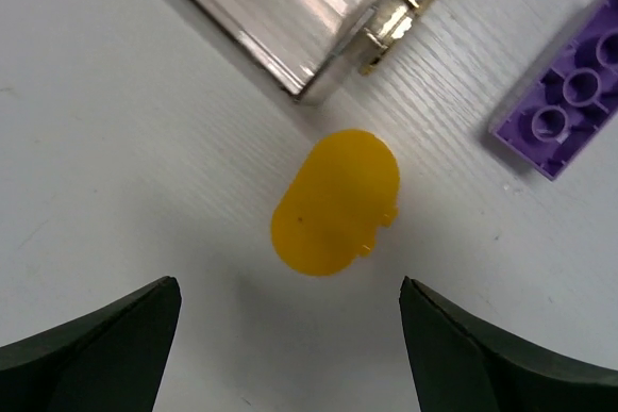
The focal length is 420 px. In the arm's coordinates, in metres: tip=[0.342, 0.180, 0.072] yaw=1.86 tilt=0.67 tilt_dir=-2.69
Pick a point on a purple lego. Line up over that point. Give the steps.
Purple lego: at (598, 70)
Going straight down, the gripper lands at: (300, 266)
Gap right in the image ≈ 0.110 m
Gap up in the image ≈ 0.078 m
Image right, in the arm's axes = (cos(yaw), sin(yaw)) = (cos(1.86), sin(1.86)) = (-0.285, 0.958)
Image up, in the arm's axes = (-sin(yaw), cos(yaw)) = (-0.958, -0.285)
Move = gap right × image right + gap up × image up = 0.110 × (-0.285, 0.958) + 0.078 × (-0.958, -0.285) = (-0.106, 0.083) m
Target = tip + move = (0.342, 0.180) + (-0.106, 0.083) = (0.236, 0.263) m
Length of the move = √((-0.106)² + 0.083²) = 0.135 m
Lined up already (within 0.02 m)? 0.135 ≥ 0.02, so no
